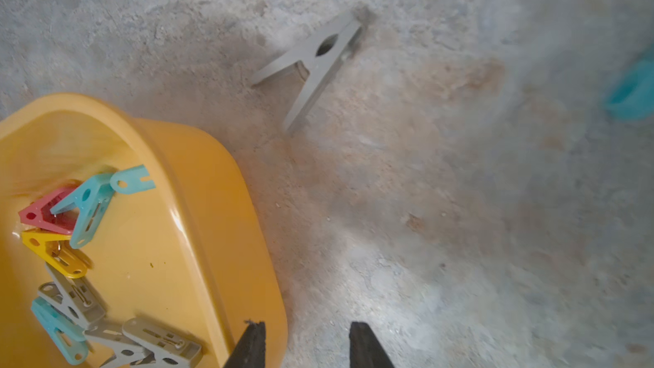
Along the tool's up/down axis, how far is the grey plastic clothespin at (175, 354) from the gripper's pointing line, in meters?

0.082 down

how much distance between gripper fingers and the teal clothespin at (54, 322)
(in meters) Digits only.

0.213

How far does the grey plastic clothespin at (175, 354) sit to either side of the jaws, in meters?

0.082 left

